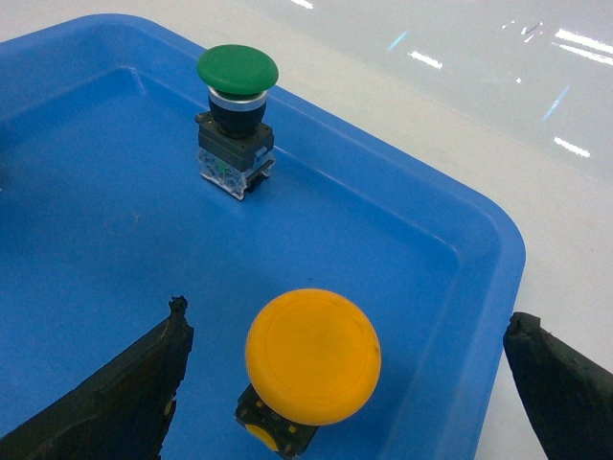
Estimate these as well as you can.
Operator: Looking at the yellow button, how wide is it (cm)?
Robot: I'd say 3.7 centimeters.
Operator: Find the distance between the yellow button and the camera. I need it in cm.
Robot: It's 10.2 centimeters away.
